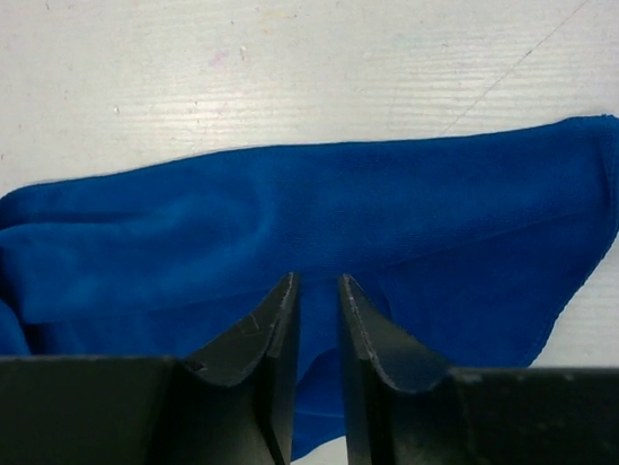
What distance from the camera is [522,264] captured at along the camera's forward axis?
202 millimetres

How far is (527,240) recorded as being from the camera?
0.651 ft

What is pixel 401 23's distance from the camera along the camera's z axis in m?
0.206

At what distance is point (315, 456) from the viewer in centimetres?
27.0

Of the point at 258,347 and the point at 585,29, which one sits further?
the point at 585,29

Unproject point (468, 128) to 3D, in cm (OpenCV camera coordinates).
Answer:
(7.5, -4.9, 20.6)

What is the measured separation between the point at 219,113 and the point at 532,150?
160 mm

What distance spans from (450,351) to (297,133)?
13.6 centimetres

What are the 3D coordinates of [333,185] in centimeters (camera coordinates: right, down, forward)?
(1.2, -2.4, 22.4)

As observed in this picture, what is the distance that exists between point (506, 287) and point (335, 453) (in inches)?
5.69

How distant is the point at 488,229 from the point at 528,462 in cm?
18.3

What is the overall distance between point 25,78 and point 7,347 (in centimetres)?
18.4

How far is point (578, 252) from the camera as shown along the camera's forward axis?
0.629ft

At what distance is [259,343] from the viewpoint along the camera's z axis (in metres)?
0.088

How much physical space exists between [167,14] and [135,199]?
106mm

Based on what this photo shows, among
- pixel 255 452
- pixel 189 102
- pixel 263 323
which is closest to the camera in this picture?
pixel 255 452

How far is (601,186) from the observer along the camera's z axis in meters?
0.183

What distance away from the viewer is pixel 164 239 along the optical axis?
10.06 inches

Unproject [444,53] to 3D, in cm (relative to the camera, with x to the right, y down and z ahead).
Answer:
(6.3, -8.3, 20.3)

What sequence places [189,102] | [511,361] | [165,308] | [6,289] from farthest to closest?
[6,289] → [165,308] → [189,102] → [511,361]

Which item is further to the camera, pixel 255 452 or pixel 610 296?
pixel 610 296

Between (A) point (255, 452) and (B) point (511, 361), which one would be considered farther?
(B) point (511, 361)

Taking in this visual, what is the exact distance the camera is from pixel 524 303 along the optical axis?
20.2 centimetres
